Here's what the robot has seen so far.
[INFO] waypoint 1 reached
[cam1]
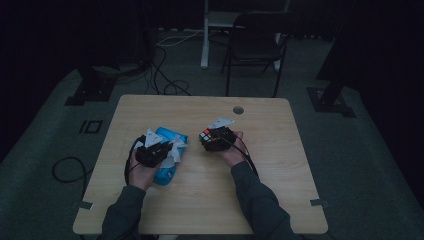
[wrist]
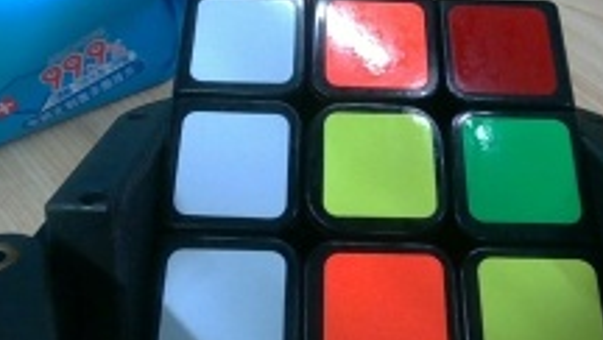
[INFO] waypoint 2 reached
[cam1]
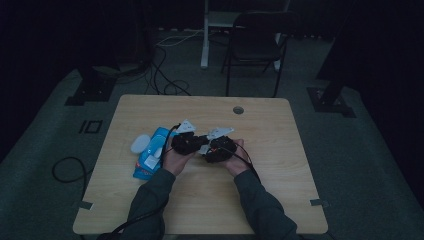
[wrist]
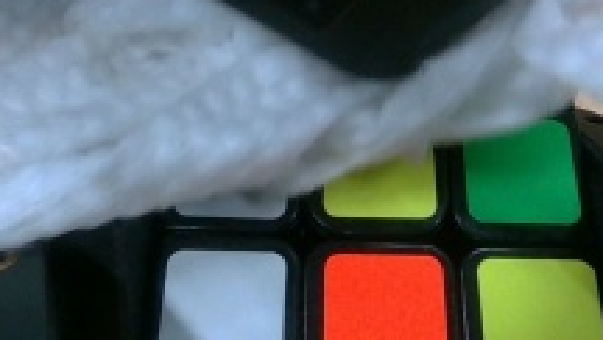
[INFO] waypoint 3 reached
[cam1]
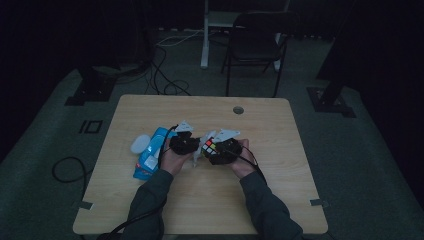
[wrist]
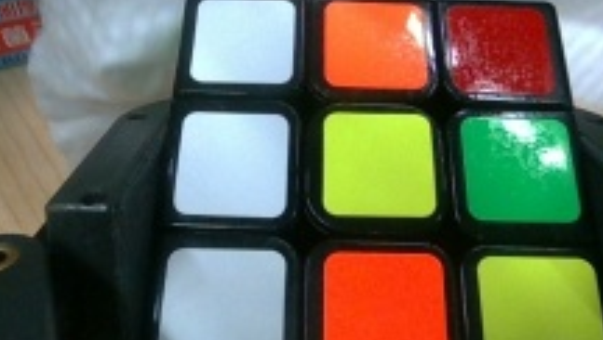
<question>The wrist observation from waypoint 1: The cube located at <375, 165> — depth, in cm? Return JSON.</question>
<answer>{"value_cm": 7.0}</answer>
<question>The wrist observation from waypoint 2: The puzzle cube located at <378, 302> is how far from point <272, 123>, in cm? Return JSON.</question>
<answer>{"value_cm": 2.3}</answer>
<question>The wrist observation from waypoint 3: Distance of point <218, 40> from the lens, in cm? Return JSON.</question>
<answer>{"value_cm": 9.2}</answer>
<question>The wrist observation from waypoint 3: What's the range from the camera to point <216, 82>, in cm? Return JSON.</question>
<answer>{"value_cm": 8.9}</answer>
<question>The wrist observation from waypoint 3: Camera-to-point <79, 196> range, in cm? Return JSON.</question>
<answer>{"value_cm": 6.9}</answer>
